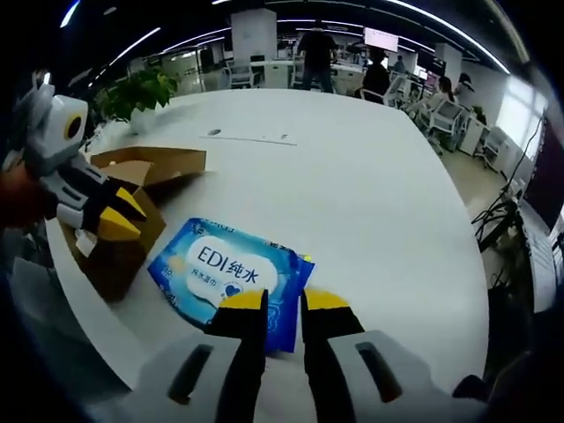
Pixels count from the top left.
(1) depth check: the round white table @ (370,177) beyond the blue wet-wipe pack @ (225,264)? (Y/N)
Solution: Y
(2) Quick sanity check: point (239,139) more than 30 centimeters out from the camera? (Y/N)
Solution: Y
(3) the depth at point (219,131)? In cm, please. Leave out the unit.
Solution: 49.3
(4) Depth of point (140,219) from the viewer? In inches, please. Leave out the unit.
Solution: 6.5
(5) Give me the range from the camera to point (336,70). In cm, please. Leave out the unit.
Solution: 215.5
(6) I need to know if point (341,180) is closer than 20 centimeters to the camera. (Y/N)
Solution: N
